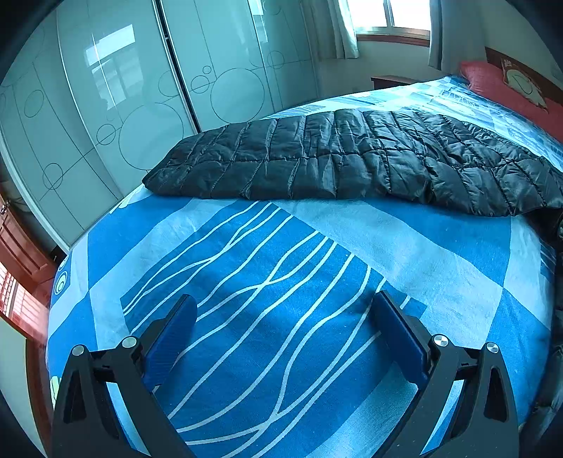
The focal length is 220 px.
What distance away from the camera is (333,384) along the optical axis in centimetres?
8.0

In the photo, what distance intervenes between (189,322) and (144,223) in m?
0.13

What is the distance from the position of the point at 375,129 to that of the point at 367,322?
0.20 metres

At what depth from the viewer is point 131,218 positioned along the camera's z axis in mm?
188

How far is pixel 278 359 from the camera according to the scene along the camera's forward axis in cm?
9.2

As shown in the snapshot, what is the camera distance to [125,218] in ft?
0.62

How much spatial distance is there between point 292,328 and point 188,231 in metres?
0.11

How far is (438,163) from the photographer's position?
143mm

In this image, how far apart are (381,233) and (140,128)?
5.030 ft

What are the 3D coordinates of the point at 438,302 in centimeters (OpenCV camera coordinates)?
(8.5, 3.7, 9.2)

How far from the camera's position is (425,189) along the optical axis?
0.13 m

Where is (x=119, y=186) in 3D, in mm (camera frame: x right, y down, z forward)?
(-1140, -334, 1132)

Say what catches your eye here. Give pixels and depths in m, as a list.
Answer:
- blue patterned bed (457, 254): 0.106 m
- black quilted jacket (352, 159): 0.166 m

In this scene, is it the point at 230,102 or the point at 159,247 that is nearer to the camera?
the point at 159,247

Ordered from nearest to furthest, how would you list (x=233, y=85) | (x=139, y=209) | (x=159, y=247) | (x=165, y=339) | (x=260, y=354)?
(x=165, y=339)
(x=260, y=354)
(x=159, y=247)
(x=139, y=209)
(x=233, y=85)

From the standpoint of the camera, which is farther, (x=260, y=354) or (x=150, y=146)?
(x=150, y=146)

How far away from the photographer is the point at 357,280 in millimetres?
114

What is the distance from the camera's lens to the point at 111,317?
113mm
